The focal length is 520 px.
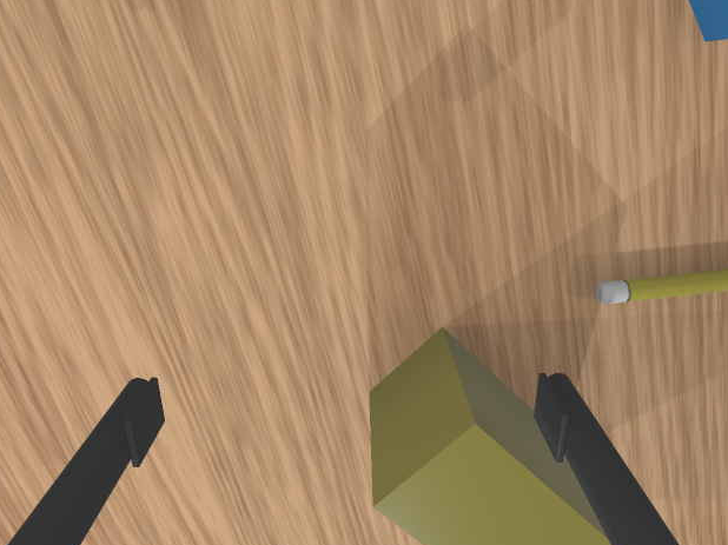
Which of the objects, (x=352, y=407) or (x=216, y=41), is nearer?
(x=216, y=41)

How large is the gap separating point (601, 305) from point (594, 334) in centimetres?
1.2

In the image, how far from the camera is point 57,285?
0.615ft

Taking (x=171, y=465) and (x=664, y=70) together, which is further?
(x=171, y=465)

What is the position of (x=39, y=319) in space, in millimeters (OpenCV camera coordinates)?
(-119, 17, 192)

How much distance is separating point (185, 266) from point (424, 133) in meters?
0.10

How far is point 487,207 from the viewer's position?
0.18 metres

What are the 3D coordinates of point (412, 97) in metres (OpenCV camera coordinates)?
(0.016, -0.056, 0.167)

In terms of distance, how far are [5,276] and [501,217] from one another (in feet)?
0.58

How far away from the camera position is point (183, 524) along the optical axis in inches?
8.89

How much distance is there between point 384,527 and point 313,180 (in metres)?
0.15

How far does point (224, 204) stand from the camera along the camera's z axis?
0.584ft

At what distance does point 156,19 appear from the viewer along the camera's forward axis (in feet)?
0.52

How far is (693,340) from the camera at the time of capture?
0.20 meters

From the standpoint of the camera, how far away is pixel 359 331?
0.20 metres

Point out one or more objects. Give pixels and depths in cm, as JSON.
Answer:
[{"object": "pen", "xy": [669, 286], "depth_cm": 18.2}, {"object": "block", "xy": [471, 462], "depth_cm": 14.4}]

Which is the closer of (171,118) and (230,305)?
(171,118)

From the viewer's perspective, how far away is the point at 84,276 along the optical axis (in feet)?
0.61
